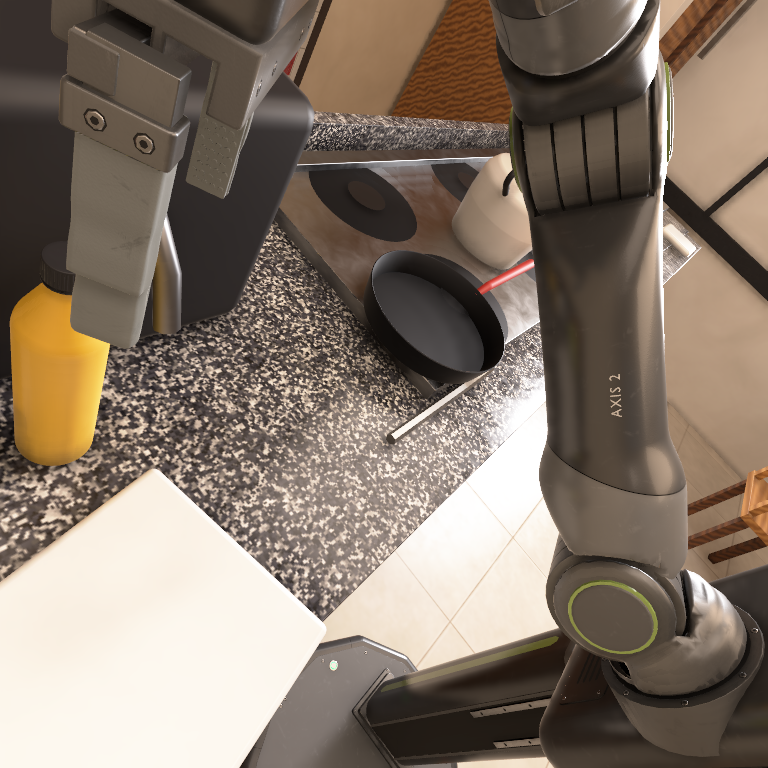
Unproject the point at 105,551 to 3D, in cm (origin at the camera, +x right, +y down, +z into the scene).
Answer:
(-26.2, 15.8, 46.7)

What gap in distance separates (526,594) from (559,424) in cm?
175.5

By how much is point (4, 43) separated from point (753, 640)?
26.84 inches

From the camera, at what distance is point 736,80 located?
2693 millimetres

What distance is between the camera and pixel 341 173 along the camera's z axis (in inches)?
42.23

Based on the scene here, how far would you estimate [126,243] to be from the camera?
139mm

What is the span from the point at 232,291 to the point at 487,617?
1.549 meters

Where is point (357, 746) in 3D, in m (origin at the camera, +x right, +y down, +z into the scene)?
(-0.058, 0.795, 1.091)

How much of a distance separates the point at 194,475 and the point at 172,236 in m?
0.264

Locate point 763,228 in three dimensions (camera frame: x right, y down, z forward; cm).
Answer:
(216.8, -88.8, 283.9)

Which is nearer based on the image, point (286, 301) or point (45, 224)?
point (45, 224)

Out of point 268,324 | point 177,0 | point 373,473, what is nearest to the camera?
point 177,0

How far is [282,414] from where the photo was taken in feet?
2.221

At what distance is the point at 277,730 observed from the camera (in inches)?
40.76

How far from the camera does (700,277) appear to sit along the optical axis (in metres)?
3.107

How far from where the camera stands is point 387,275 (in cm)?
93.2

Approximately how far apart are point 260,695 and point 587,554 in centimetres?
32.6

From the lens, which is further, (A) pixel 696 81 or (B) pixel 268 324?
(A) pixel 696 81

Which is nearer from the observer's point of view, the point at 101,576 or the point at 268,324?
the point at 101,576

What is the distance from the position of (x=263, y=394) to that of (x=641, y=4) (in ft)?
1.857

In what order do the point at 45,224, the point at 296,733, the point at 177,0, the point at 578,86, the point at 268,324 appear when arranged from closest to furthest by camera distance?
the point at 177,0
the point at 578,86
the point at 45,224
the point at 268,324
the point at 296,733

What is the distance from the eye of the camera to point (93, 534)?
470 millimetres

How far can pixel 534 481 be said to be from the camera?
229.4cm
